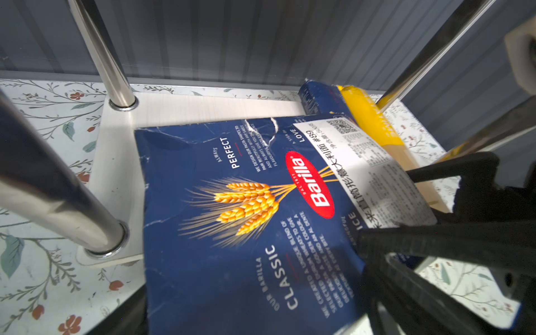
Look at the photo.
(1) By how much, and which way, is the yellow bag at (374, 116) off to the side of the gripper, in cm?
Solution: 20.1 cm to the right
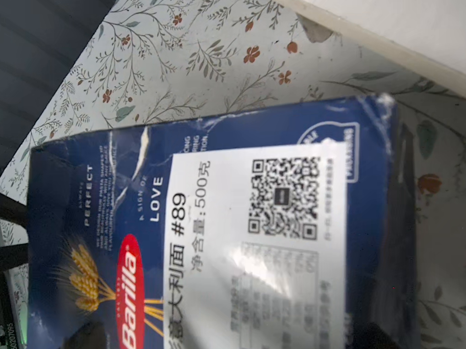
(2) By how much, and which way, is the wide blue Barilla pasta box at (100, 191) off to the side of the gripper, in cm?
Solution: 5.9 cm to the left
